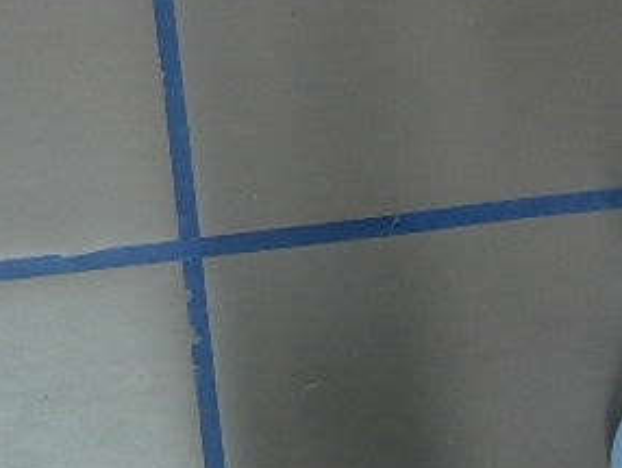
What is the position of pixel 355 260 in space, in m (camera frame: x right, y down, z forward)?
(0.021, 0.013, 0.499)

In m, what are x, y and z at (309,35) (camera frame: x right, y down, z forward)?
(-0.001, -0.095, 0.494)

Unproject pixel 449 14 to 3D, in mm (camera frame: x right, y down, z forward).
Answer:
(65, -105, 501)

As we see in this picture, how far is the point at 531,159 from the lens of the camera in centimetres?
50.8

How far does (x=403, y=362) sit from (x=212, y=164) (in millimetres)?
135

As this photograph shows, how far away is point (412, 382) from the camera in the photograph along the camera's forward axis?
504 mm

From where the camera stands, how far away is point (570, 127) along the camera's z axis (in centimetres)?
51.0

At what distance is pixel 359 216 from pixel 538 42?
11.9 centimetres

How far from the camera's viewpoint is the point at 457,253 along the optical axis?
0.51 m

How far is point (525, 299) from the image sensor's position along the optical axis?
1.670ft

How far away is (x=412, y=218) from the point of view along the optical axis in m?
0.50

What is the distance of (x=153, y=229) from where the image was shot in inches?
19.17

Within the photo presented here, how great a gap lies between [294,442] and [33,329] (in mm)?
140

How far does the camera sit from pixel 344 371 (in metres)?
0.50

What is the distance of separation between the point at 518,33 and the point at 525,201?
81 mm

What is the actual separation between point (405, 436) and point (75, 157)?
0.21 meters

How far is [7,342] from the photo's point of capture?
479mm

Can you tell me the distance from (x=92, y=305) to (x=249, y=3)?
0.17 meters
